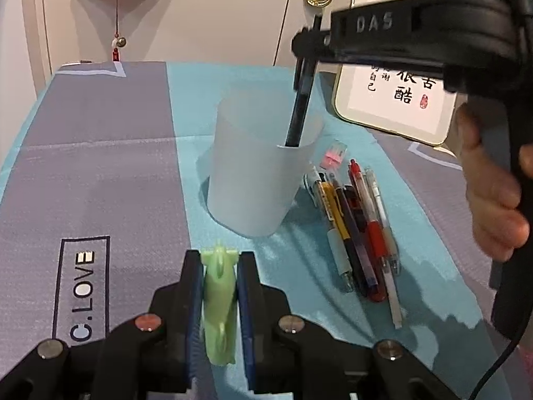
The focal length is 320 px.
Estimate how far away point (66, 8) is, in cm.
53.1
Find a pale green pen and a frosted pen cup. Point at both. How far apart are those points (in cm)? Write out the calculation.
Pale green pen: at (220, 260), depth: about 11.9 cm
Frosted pen cup: at (255, 175), depth: about 20.5 cm
Offset across the image: about 4.0 cm
Depth offset = 20.5 - 11.9 = 8.6 cm
Distance = sqrt(offset across the image^2 + depth offset^2) = sqrt(4.0^2 + 8.6^2) = 9.5 cm
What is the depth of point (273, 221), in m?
0.241
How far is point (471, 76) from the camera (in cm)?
8.4
